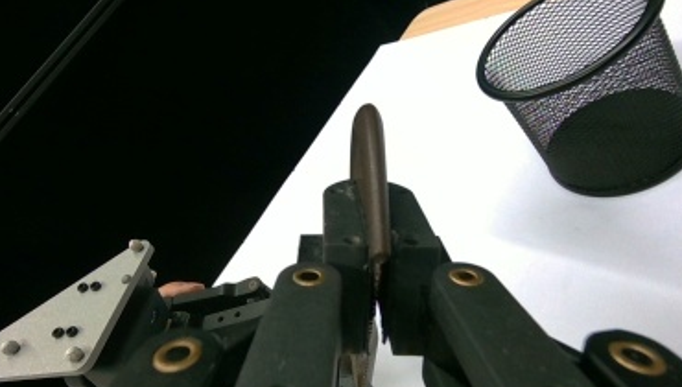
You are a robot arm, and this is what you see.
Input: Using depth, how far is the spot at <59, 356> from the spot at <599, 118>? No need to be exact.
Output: 0.27 m
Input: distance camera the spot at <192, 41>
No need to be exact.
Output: 1.12 m
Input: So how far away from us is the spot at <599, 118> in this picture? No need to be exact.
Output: 0.20 m
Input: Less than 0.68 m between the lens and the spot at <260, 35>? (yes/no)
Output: no
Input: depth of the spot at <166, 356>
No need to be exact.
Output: 0.06 m
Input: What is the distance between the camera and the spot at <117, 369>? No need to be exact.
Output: 0.17 m
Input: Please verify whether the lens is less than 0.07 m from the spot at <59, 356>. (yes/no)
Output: no
